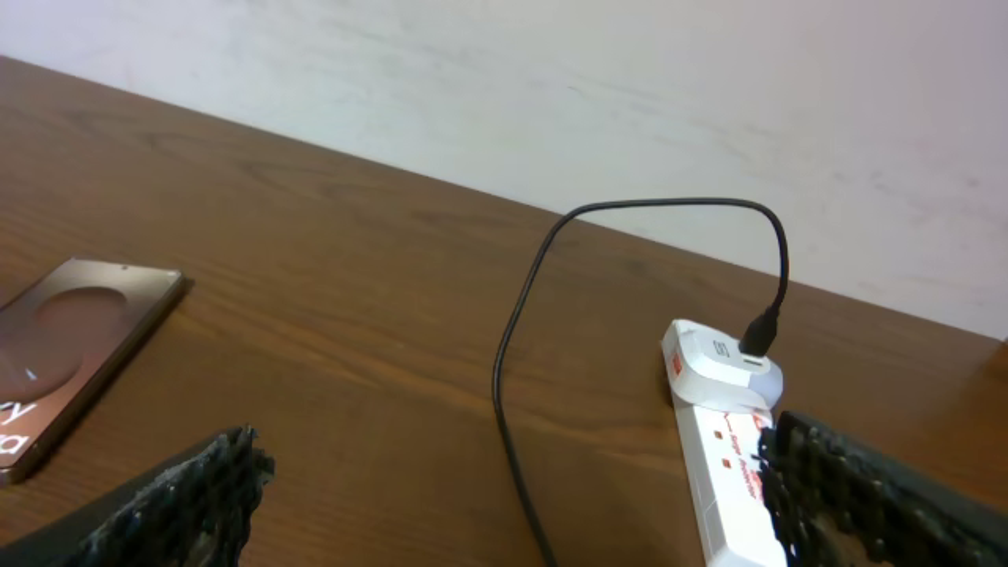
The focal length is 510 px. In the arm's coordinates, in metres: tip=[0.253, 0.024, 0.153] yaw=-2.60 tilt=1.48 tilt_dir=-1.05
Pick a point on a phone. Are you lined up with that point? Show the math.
Phone: pixel (79, 320)
Where the gripper would land if lowered vertically: below the picture
Error right in the picture: about -0.222 m
Error up in the picture: about 0.180 m
Picture right, in the arm's axes = (cos(yaw), sin(yaw)) = (cos(-2.60), sin(-2.60)) = (-0.857, -0.516)
Picture up, in the arm's axes = (-sin(yaw), cos(yaw)) = (0.516, -0.857)
Move = error right * picture right + error up * picture up = -0.222 * (-0.857, -0.516) + 0.180 * (0.516, -0.857) = (0.283, -0.040) m
New position = tip + move = (0.253, 0.024) + (0.283, -0.040) = (0.536, -0.016) m
Distance to move = sqrt(0.283^2 + (-0.040)^2) = 0.286 m
Lined up (within 0.02 m)? 0.286 >= 0.02, so no
